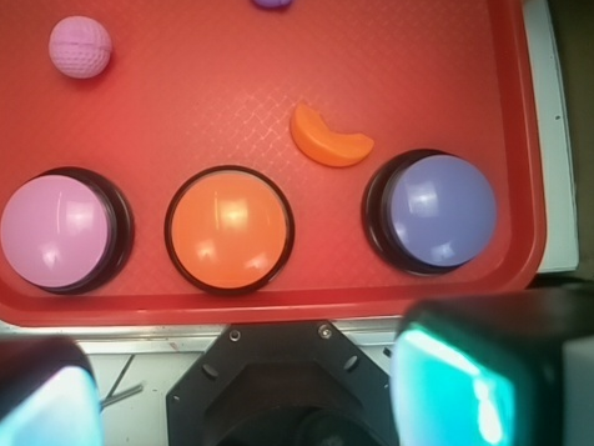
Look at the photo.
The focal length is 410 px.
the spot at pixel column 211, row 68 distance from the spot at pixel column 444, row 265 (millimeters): 208
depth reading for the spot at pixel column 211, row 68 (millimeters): 288
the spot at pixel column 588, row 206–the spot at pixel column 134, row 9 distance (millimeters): 369
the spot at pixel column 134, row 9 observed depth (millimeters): 282
